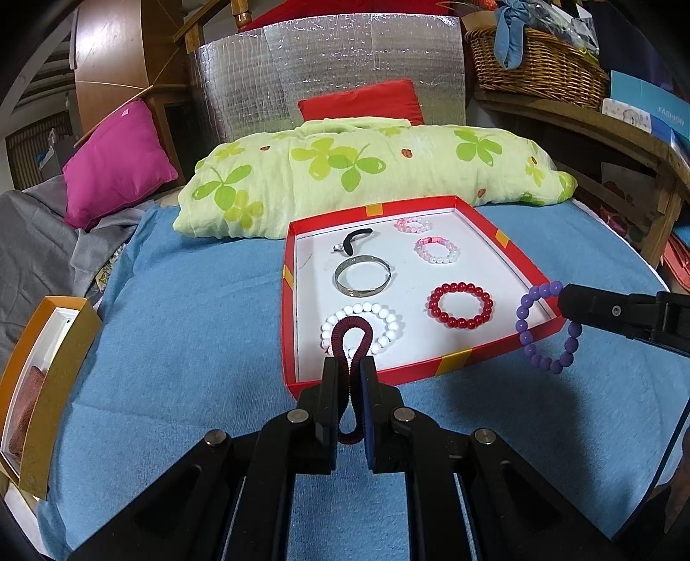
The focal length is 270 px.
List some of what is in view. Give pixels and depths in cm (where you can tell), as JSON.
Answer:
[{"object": "wicker basket", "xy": [535, 65]}, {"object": "magenta cushion", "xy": [117, 160]}, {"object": "silver bangle", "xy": [363, 276]}, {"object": "dark red coiled band", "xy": [352, 341]}, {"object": "white bead bracelet", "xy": [390, 317]}, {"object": "yellow-green flowered pillow", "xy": [367, 173], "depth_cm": 38.1}]

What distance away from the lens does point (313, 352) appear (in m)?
0.230

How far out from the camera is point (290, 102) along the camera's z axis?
76.1 centimetres

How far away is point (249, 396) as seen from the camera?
20.8 centimetres

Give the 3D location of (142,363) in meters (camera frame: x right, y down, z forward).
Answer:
(-0.248, 0.082, 0.247)

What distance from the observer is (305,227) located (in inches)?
14.96

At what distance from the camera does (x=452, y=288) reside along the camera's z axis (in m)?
0.256

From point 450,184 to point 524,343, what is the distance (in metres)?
0.314

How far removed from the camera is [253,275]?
0.342 meters

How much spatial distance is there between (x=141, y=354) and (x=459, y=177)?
530mm

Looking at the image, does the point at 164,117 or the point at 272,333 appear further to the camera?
the point at 164,117

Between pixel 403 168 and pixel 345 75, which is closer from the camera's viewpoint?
pixel 403 168

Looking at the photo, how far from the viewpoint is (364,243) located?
0.346 m

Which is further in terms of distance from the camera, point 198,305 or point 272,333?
point 198,305

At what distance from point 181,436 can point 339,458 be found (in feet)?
0.472

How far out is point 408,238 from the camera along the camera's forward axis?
34.2 centimetres

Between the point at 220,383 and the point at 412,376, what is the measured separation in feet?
0.564

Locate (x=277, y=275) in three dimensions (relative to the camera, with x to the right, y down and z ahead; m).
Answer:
(-0.087, -0.026, 0.333)
